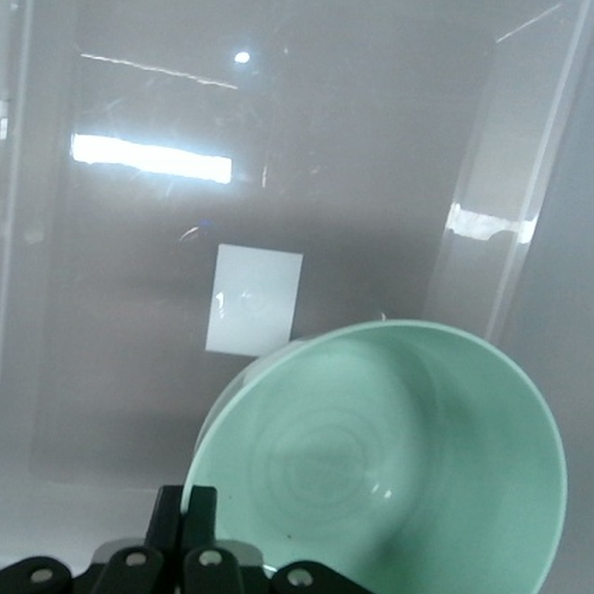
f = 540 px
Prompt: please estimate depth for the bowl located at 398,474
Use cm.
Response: 22.3 centimetres

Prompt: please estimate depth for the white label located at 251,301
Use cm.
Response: 22.9 centimetres

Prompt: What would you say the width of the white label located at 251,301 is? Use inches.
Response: 1.4 inches

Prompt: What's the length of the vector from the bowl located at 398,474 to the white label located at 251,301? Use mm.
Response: 94 millimetres

